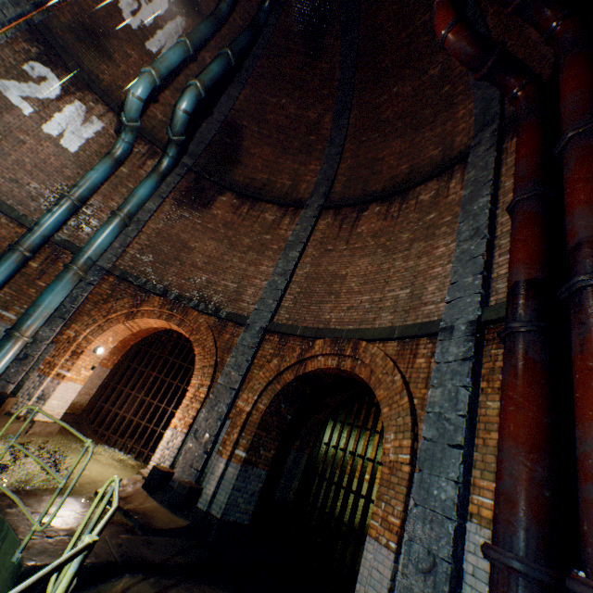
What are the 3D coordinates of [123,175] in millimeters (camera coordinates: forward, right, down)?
(10281, -5992, -4193)

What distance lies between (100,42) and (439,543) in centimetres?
1552

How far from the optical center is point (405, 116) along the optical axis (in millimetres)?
10188

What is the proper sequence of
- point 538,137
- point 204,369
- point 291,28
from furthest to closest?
point 291,28
point 204,369
point 538,137

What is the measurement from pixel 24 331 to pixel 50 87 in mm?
7470

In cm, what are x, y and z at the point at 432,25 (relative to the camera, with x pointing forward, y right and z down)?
(952, 436, -871)

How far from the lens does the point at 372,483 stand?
752 cm

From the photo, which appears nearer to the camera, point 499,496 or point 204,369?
point 499,496

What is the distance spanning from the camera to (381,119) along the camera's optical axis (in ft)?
35.6

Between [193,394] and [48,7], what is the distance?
1137cm

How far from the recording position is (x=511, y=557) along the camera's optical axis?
2.25m

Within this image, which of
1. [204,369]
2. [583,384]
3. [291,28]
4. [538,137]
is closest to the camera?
[583,384]

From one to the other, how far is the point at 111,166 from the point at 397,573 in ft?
39.9

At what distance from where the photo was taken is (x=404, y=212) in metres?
8.26

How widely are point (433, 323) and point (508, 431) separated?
2.69m

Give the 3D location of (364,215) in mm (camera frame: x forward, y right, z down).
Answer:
(9422, 2164, -2576)

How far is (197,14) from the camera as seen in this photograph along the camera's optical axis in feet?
37.0

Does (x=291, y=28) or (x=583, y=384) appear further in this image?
(x=291, y=28)

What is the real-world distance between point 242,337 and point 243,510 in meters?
4.03

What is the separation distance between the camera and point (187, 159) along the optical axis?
11.4 m

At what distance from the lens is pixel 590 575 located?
1730 mm

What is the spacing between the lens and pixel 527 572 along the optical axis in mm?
2143
